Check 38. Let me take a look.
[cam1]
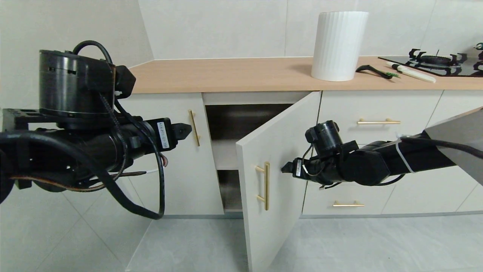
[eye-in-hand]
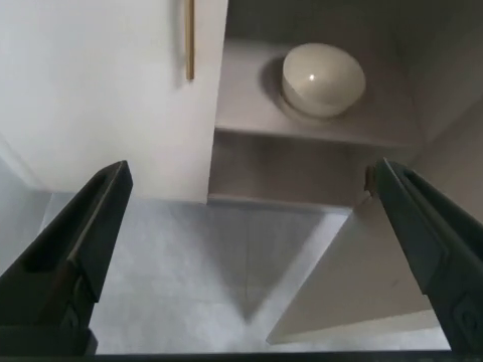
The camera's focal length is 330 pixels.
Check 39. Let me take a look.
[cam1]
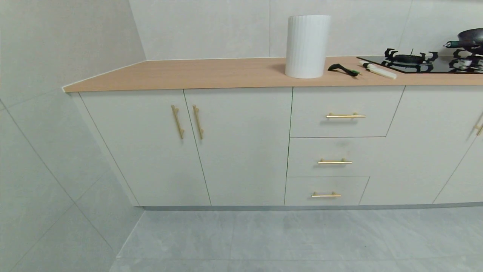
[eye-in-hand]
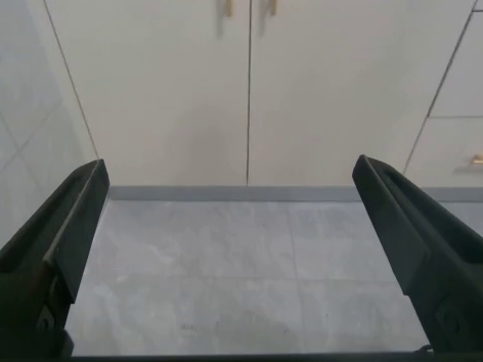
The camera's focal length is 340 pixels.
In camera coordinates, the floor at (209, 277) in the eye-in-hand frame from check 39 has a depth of 847 millimeters.
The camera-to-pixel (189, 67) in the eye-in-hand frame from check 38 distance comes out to 397 millimeters.
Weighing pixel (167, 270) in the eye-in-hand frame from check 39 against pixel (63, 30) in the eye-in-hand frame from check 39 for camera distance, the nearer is pixel (63, 30) in the eye-in-hand frame from check 39.
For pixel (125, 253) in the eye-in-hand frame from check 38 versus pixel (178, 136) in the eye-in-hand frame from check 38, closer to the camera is pixel (178, 136) in the eye-in-hand frame from check 38.
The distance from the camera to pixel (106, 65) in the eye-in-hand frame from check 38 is 430 millimeters.
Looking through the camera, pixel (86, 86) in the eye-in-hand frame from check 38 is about 466 millimeters away.
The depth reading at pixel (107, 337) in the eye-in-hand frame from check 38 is 766 millimeters.
